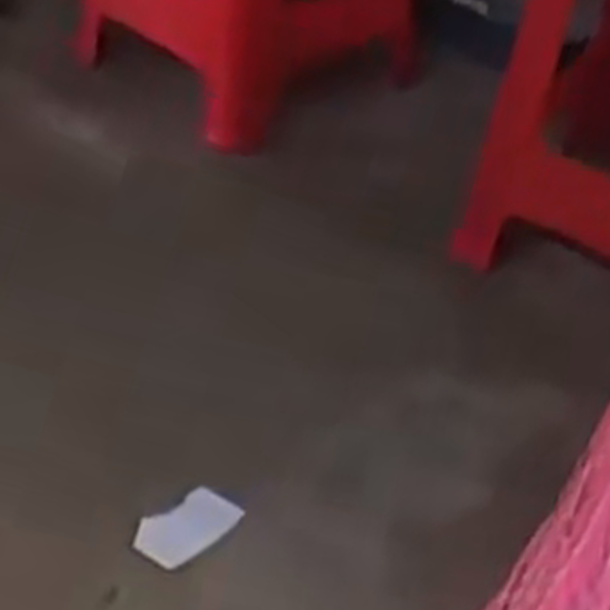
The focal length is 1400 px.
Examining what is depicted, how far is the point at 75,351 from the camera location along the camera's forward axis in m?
1.47

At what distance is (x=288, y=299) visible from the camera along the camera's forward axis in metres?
1.57

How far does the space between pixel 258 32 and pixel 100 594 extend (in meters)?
0.97

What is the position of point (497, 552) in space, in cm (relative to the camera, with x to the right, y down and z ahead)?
(18.6, 23.9, 135.7)

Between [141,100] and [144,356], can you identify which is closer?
[144,356]

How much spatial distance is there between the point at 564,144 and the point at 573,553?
1.72 m

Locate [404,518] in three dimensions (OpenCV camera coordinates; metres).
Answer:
(0.098, 0.208, 1.377)

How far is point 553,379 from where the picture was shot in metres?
1.56

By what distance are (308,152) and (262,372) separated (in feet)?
2.13

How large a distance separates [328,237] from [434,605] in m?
0.87

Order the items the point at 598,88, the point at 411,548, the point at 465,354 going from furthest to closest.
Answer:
the point at 598,88
the point at 465,354
the point at 411,548

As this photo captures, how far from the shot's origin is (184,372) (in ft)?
4.87

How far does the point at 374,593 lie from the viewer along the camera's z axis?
1.31 m

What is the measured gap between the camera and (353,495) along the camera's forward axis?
1396mm

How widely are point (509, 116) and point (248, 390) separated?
1.446ft

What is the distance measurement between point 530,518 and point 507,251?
48.6 centimetres

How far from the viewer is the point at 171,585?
130.5 centimetres

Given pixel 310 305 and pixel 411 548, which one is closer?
pixel 411 548

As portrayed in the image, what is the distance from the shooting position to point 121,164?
6.453 ft

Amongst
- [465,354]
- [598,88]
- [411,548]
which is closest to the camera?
[411,548]

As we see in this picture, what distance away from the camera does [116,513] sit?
1.40 meters

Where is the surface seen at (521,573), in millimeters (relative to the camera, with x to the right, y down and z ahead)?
(50, 62, 324)
